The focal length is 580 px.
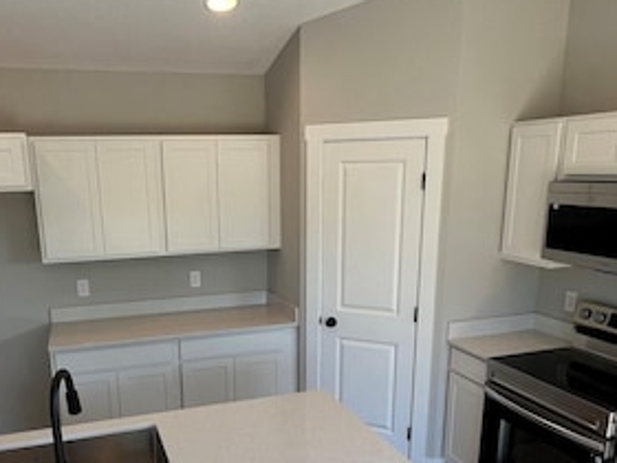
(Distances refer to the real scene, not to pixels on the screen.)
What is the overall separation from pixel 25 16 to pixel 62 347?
5.88ft

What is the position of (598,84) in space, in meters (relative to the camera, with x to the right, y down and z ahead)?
(1.46, -0.72, 3.33)

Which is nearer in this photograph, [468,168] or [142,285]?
[468,168]

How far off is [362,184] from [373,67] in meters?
0.62

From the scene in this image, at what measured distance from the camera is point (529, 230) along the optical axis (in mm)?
3265

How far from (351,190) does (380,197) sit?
174 millimetres

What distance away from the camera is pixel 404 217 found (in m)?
3.41

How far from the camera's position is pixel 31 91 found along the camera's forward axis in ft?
12.2

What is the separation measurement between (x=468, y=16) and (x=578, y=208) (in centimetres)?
112

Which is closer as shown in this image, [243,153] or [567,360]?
[567,360]

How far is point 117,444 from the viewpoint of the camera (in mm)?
2207

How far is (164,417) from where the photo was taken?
7.67 ft

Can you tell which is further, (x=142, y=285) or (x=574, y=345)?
(x=142, y=285)

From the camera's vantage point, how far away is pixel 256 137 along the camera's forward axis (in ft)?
12.8

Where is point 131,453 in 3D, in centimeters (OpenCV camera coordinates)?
(-73, 91, 222)

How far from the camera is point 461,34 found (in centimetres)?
324

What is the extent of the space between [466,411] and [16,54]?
132 inches

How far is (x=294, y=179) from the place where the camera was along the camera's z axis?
12.3 ft

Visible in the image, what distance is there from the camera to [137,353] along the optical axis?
3.49 meters

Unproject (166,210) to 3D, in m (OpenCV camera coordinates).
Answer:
(-0.93, -0.12, 3.73)

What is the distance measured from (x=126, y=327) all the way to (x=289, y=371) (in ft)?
3.68
